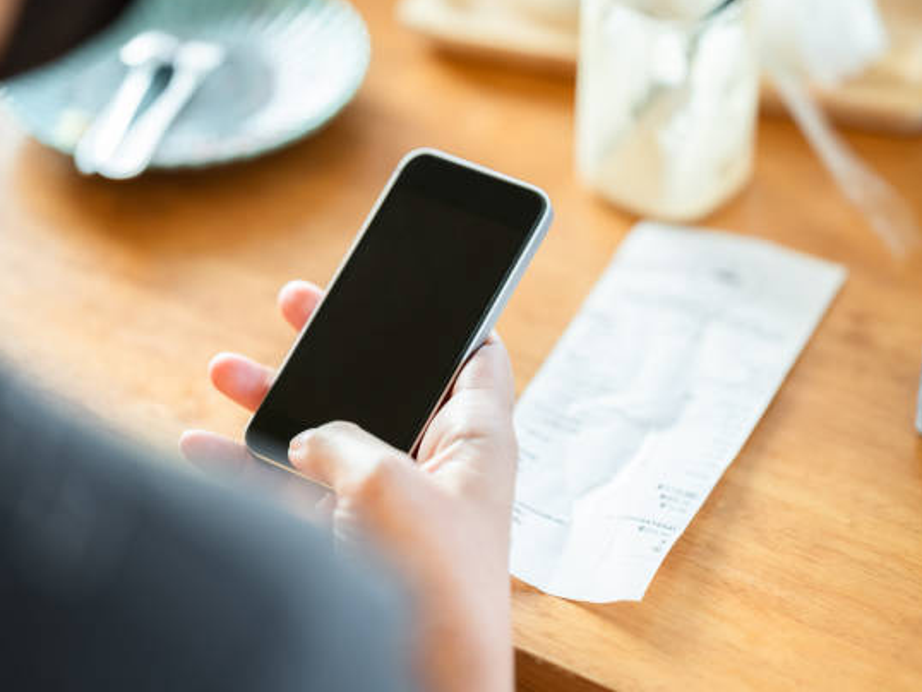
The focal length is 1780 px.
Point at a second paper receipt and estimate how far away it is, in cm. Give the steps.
Pixel: (652, 401)
Edges: (535, 583), (754, 240)
Size in the image = sqrt((754 - 535)^2 + (583 - 240)^2) = 407 px
Real size: about 16.1 cm
Depth = focal length * real size / size in the image = 1780 * 16.1 / 407 = 70.4 cm
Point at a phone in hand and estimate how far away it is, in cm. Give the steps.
Pixel: (407, 304)
Edges: (280, 465), (506, 177)
Size in the image = sqrt((506 - 280)^2 + (465 - 177)^2) = 366 px
Real size: about 13.7 cm
Depth = focal length * real size / size in the image = 1780 * 13.7 / 366 = 66.6 cm
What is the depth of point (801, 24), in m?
0.798
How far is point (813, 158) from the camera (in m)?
0.816
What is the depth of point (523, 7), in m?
0.888
